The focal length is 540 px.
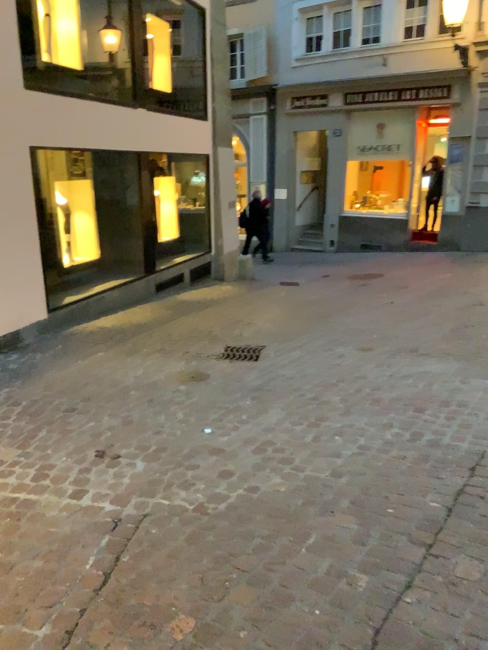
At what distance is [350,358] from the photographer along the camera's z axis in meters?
4.72

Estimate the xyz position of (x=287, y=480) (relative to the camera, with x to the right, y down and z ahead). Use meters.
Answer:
(0.22, 0.81, 2.72)

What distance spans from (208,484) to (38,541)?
0.82 meters

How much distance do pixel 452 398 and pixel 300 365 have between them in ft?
4.39

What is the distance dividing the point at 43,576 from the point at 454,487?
5.98 ft

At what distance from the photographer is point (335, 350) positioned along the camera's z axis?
4973 mm

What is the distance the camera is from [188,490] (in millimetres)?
2674

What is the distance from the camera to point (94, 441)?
3.21m

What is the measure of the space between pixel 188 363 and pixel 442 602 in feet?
10.4

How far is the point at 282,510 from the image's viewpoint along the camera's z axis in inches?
96.3

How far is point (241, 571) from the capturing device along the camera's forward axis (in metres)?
2.05

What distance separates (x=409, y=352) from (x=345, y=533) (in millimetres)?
2792

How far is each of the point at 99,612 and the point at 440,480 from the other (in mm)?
1635

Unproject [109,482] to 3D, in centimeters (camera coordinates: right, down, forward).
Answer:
(-68, 84, 275)

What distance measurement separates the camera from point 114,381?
13.9 ft

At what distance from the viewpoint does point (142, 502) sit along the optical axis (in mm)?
2566

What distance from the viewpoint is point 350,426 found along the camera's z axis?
10.9 feet

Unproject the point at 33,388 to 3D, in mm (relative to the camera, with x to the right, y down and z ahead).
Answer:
(-1577, 531, 4062)
